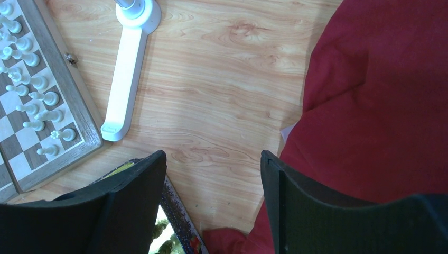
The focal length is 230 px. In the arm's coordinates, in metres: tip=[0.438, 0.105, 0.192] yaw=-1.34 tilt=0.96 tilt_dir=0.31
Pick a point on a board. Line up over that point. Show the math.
Board: at (31, 169)
Going straight down, the gripper lands at: (232, 151)
Error right in the picture ≈ -0.290 m
Error up in the picture ≈ -0.026 m
Picture right, in the arm's axes = (cos(yaw), sin(yaw)) = (cos(-1.34), sin(-1.34)) = (0.229, -0.973)
Picture up, in the arm's axes = (-sin(yaw), cos(yaw)) = (0.973, 0.229)
Move = error right * picture right + error up * picture up = -0.290 * (0.229, -0.973) + (-0.026) * (0.973, 0.229) = (-0.092, 0.276) m
Goal = tip + move = (0.438, 0.105) + (-0.092, 0.276) = (0.346, 0.381) m
Distance to move = sqrt((-0.092)^2 + 0.276^2) = 0.291 m
Lined up before moving (within 0.02 m)? 0.291 >= 0.02, so no
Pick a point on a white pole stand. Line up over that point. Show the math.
White pole stand: at (140, 26)
Going straight down, the gripper lands at: (232, 151)
Error right in the picture ≈ -0.124 m
Error up in the picture ≈ 0.172 m
Picture right, in the arm's axes = (cos(yaw), sin(yaw)) = (cos(-1.34), sin(-1.34)) = (0.229, -0.973)
Picture up, in the arm's axes = (-sin(yaw), cos(yaw)) = (0.973, 0.229)
Move = error right * picture right + error up * picture up = -0.124 * (0.229, -0.973) + 0.172 * (0.973, 0.229) = (0.139, 0.160) m
Goal = tip + move = (0.438, 0.105) + (0.139, 0.160) = (0.577, 0.265) m
Distance to move = sqrt(0.139^2 + 0.160^2) = 0.212 m
Lined up before moving (within 0.02 m)? 0.212 >= 0.02, so no
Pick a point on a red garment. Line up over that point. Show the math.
Red garment: at (367, 141)
Going straight down, the gripper lands at: (232, 151)
Error right in the picture ≈ 0.137 m
Error up in the picture ≈ 0.010 m
Picture right, in the arm's axes = (cos(yaw), sin(yaw)) = (cos(-1.34), sin(-1.34)) = (0.229, -0.973)
Picture up, in the arm's axes = (-sin(yaw), cos(yaw)) = (0.973, 0.229)
Move = error right * picture right + error up * picture up = 0.137 * (0.229, -0.973) + 0.010 * (0.973, 0.229) = (0.041, -0.131) m
Goal = tip + move = (0.438, 0.105) + (0.041, -0.131) = (0.479, -0.026) m
Distance to move = sqrt(0.041^2 + (-0.131)^2) = 0.137 m
Lined up before moving (within 0.02 m)? 0.137 >= 0.02, so no
